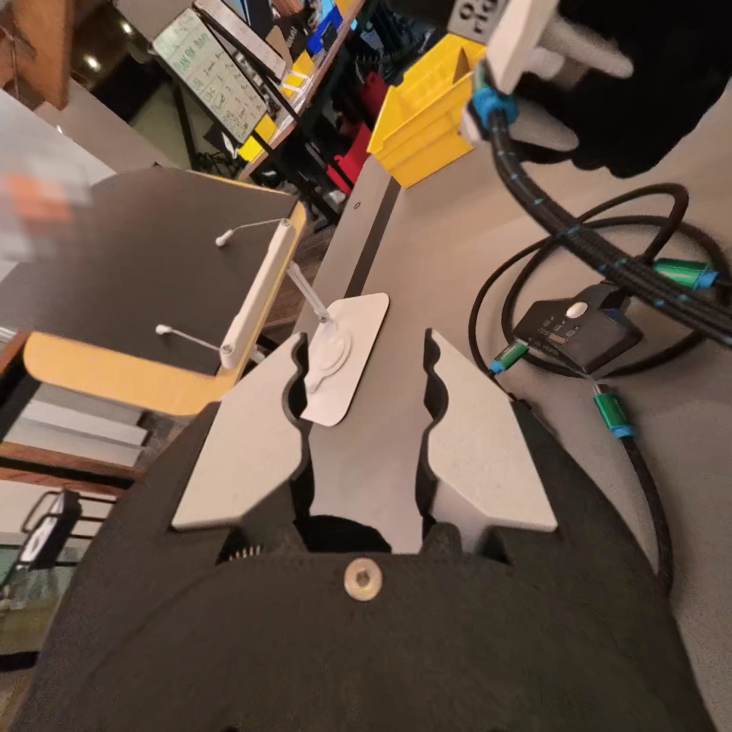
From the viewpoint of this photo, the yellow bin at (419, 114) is 47.0 cm away.
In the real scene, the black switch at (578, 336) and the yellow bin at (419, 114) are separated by 44.9 cm, point to point.
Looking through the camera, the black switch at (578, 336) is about 21.5 cm away.
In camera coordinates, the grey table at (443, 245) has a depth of 45.4 cm.
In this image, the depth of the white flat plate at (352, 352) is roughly 47.7 cm.
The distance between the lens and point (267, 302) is 37.9 cm.
